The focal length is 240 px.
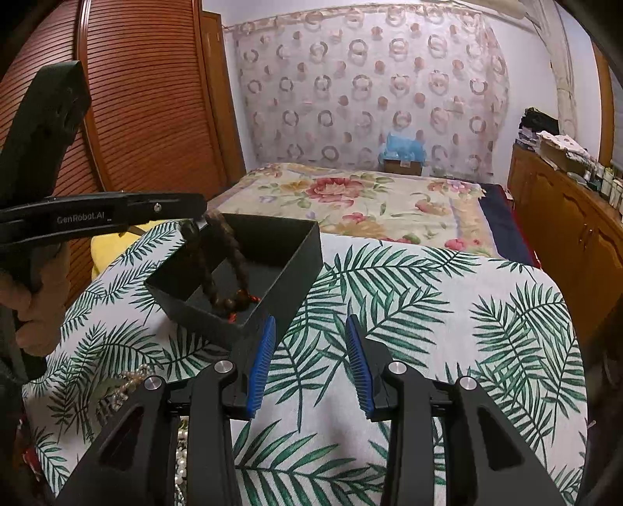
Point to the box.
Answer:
[304, 280]

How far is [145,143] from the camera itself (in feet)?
2.480

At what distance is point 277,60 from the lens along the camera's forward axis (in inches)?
59.17

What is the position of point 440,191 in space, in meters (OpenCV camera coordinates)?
(0.642, -0.351, 1.018)

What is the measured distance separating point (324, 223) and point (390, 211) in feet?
0.951

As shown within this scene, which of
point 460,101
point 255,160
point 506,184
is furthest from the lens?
point 255,160

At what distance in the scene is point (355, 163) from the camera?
76.16 inches

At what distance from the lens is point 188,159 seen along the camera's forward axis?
1019 millimetres

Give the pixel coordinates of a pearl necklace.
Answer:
(129, 383)

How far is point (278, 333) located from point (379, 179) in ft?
3.818

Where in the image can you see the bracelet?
(234, 253)

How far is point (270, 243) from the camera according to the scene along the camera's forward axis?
25.9 centimetres

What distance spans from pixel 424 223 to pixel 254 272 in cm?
75.7

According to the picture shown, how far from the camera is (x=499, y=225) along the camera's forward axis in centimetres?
75.5

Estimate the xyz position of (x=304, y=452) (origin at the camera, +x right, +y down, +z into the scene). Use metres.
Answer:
(-0.004, 0.124, 0.120)

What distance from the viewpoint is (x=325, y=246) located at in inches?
11.26

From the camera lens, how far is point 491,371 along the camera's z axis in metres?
0.136

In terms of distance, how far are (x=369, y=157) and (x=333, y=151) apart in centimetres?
32.2

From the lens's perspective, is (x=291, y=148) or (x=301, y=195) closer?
(x=301, y=195)

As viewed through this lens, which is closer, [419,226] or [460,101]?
[419,226]
